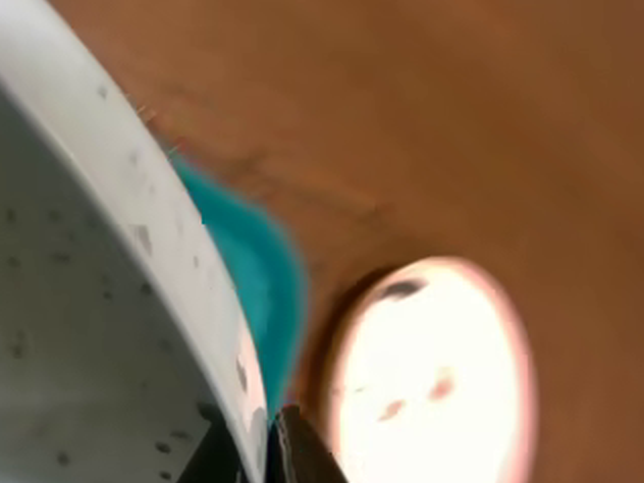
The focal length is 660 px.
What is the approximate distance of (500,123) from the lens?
0.56 metres

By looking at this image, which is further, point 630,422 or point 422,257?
point 630,422

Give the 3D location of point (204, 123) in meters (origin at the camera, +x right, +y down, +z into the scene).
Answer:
(-0.065, -0.066, 0.360)

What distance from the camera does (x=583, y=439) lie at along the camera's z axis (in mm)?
570

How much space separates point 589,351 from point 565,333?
3.9 cm

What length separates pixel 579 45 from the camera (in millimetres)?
614

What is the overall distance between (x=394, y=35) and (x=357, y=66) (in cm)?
5.3

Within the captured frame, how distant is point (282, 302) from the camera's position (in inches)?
14.45

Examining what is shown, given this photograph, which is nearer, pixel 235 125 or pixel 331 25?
pixel 235 125

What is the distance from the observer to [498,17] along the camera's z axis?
582 millimetres

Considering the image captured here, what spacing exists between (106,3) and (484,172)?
32.2 cm

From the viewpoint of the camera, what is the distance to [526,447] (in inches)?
19.17

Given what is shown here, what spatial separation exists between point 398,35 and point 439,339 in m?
0.22

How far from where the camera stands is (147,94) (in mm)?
338

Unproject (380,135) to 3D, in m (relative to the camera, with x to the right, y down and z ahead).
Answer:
(0.039, -0.073, 0.456)

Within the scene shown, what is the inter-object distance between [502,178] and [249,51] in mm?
255

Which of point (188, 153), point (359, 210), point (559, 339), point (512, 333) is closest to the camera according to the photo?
point (188, 153)

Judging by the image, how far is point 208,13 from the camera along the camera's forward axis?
0.37m

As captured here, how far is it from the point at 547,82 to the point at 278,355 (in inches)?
16.06

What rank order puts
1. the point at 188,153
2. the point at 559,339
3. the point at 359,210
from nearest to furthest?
the point at 188,153, the point at 359,210, the point at 559,339

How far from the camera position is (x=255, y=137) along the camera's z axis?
38.2cm

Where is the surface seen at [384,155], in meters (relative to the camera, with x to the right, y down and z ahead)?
(0.042, -0.059, 0.455)

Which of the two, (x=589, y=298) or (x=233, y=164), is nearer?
(x=233, y=164)
